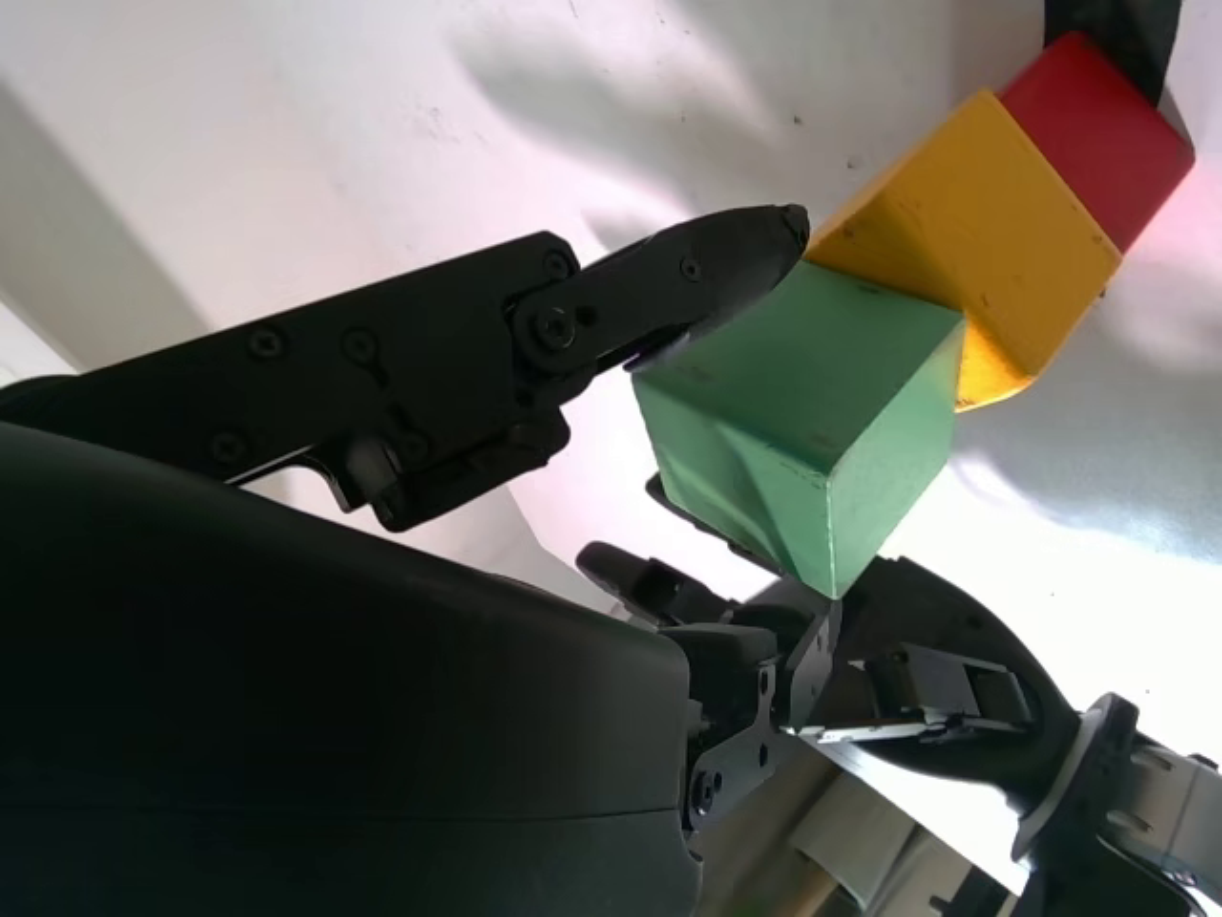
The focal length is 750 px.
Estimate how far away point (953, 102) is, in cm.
21.9
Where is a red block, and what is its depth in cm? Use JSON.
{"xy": [1093, 125], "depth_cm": 17.8}
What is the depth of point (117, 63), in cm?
63.7
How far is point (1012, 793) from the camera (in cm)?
25.9
